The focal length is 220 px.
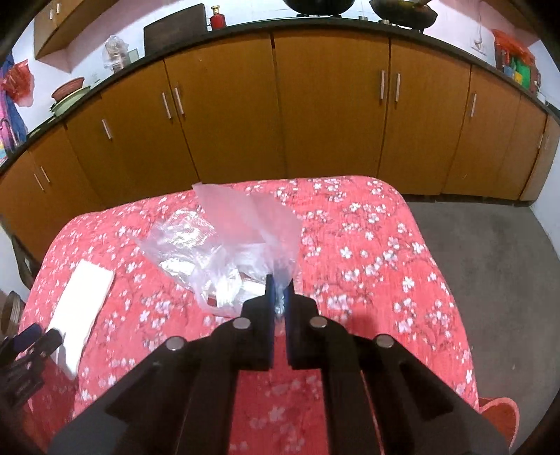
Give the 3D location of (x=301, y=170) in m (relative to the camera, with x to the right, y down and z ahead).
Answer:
(0.088, -0.231, 0.832)

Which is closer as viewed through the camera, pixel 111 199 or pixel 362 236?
pixel 362 236

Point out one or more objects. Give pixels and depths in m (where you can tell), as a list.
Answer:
- red flowered tablecloth [368,259]: 0.156 m
- clear crumpled plastic bag [230,245]

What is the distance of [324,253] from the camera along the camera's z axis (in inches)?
6.49

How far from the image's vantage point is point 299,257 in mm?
165

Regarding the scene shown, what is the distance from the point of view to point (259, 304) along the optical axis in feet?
0.30

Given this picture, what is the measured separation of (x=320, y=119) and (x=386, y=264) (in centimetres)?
66.4

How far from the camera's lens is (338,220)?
0.19 meters

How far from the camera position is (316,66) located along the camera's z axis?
53.1 cm

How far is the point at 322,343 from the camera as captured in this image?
0.07m

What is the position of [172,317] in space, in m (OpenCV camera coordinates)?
(-0.080, 0.067, 0.137)

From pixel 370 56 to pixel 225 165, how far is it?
0.69 metres

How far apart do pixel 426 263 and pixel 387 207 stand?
0.07m

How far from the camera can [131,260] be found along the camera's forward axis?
0.18 meters

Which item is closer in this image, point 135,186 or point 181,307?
point 181,307

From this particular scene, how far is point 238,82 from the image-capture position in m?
0.58

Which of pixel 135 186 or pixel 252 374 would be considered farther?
pixel 135 186

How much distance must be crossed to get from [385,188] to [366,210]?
5.0cm
